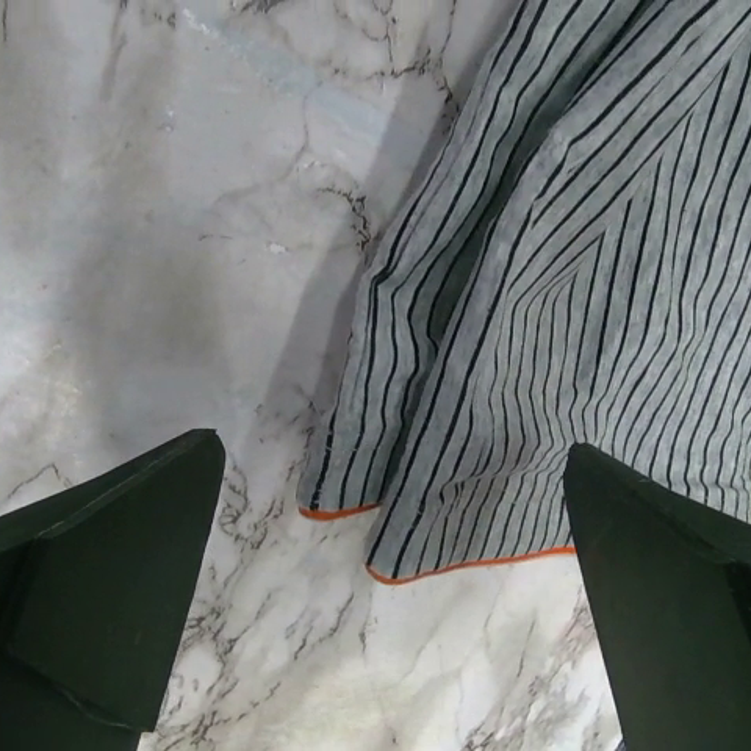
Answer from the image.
(1) Please estimate the fingertips' distance from the orange-trimmed hem at (x=556, y=551). No need to be exact. Tell me briefly.
Solution: It's 9 cm.
